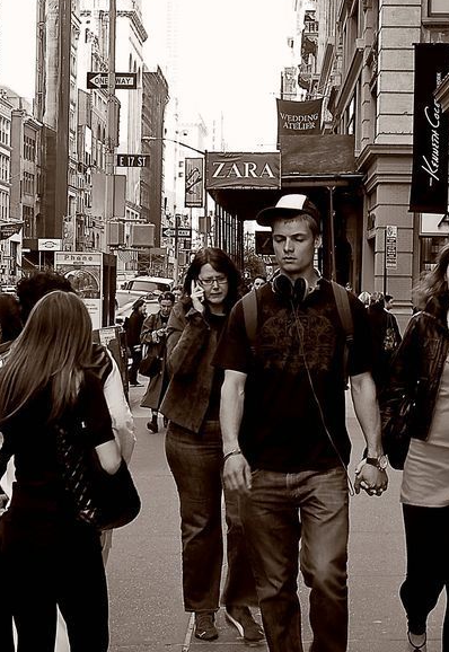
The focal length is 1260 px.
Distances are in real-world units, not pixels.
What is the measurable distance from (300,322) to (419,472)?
0.85 m

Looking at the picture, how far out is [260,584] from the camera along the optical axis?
5480mm

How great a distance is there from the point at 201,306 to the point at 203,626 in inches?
68.6

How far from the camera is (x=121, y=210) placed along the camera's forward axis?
82.5 ft

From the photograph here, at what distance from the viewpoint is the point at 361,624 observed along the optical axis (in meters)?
7.10

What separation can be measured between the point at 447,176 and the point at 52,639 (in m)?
19.4

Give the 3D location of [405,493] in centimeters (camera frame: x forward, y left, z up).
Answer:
(554, -80, -74)

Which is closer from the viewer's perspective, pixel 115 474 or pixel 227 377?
pixel 115 474

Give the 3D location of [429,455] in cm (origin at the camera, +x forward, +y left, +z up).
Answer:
(547, -89, -56)

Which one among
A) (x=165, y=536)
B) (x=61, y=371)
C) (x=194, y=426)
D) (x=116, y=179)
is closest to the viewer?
(x=61, y=371)

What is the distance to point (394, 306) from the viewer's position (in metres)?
30.6

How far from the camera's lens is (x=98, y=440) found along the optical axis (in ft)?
14.7

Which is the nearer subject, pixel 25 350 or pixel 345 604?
pixel 25 350

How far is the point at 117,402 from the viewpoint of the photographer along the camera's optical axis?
4671mm

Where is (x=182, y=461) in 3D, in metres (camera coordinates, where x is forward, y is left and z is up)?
(6.75, 0.23, -0.73)

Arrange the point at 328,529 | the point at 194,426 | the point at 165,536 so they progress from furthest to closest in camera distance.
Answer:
the point at 165,536 > the point at 194,426 > the point at 328,529

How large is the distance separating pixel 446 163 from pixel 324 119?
41922mm

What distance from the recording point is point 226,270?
22.0 feet

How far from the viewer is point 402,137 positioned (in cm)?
3086

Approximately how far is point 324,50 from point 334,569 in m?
63.6

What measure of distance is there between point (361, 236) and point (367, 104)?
17.4 feet

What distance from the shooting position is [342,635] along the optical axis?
5.34 metres

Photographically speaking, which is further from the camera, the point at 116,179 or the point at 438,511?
the point at 116,179
